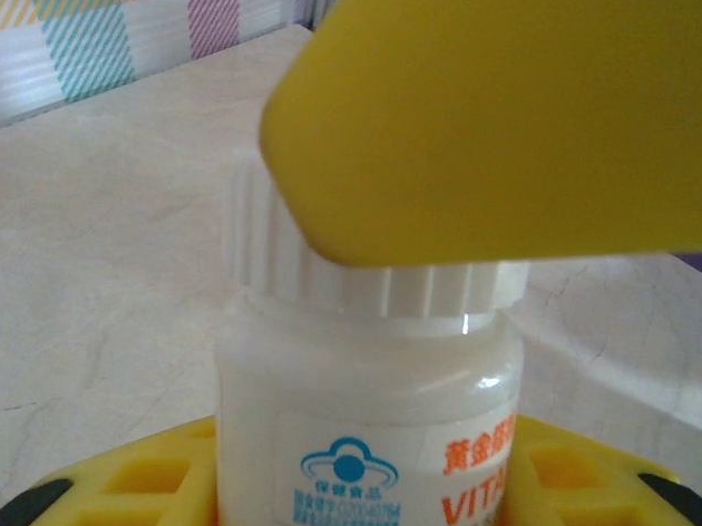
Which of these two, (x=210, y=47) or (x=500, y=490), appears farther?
(x=210, y=47)

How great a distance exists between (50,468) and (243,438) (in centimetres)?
29.1

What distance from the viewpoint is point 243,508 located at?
0.061 metres

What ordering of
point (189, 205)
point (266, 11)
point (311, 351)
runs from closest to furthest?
point (311, 351) → point (189, 205) → point (266, 11)

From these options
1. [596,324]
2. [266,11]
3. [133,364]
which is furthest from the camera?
[266,11]

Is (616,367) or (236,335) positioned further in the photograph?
(616,367)

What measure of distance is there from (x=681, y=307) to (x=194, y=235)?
53.9cm

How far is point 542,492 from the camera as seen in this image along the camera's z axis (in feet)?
0.206

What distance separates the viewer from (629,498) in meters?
0.061

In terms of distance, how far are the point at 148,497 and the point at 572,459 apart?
66 millimetres

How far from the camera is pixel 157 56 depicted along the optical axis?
0.534 meters

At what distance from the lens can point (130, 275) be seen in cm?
36.0

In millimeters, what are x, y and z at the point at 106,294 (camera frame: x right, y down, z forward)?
(-195, 25, 344)

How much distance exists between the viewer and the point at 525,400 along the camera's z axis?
1.240 ft

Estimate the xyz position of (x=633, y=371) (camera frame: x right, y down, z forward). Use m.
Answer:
(0.277, 0.106, 0.427)

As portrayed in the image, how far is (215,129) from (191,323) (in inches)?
9.82

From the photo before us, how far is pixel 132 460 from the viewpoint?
0.069m

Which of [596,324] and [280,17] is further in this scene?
[280,17]

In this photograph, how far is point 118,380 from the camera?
308 millimetres

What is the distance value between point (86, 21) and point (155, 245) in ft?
0.848

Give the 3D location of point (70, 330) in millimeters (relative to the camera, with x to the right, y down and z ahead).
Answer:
(-209, 50, 321)

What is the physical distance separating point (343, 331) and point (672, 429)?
47.2 cm

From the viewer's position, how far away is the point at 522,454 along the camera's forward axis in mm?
72
